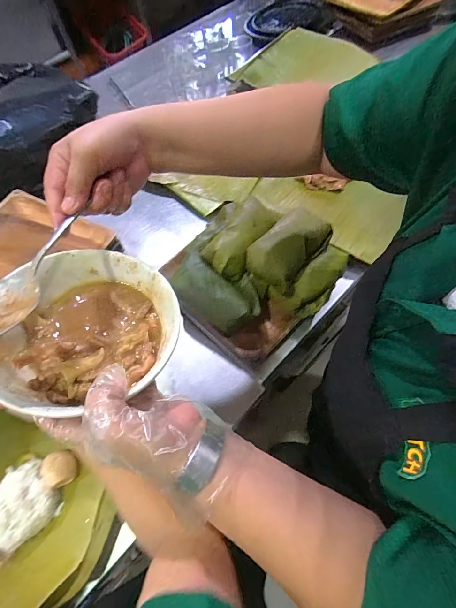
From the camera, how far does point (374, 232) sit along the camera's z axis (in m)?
0.61

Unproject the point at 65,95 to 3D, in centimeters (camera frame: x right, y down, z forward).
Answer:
(-38.0, -48.7, 73.0)

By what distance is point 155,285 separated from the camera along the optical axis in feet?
1.06

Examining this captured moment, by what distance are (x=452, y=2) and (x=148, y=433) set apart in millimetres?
1496

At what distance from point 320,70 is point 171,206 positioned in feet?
2.27

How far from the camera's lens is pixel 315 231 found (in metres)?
0.50

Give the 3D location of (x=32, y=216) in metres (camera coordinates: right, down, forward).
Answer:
(-0.395, -0.176, 0.629)

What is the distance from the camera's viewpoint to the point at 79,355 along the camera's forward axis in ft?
0.99

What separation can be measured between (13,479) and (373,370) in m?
0.51

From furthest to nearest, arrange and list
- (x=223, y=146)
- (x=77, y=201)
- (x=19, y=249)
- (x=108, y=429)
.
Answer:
(x=19, y=249), (x=223, y=146), (x=77, y=201), (x=108, y=429)

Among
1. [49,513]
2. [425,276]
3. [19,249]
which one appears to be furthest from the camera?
[19,249]

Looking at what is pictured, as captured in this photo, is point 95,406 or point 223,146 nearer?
point 95,406

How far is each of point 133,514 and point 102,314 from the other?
20.7 cm

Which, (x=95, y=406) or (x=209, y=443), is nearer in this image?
(x=95, y=406)

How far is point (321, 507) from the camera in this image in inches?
10.27

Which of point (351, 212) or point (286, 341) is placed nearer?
point (286, 341)

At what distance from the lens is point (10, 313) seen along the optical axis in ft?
0.76

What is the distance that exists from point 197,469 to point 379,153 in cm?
33.4

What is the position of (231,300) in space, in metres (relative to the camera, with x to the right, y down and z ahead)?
(0.007, -0.006, 0.510)

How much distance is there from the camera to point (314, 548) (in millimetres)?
239

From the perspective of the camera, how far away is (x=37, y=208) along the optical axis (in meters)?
0.63

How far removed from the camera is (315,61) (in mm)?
936

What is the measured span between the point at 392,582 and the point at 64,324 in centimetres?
34.3
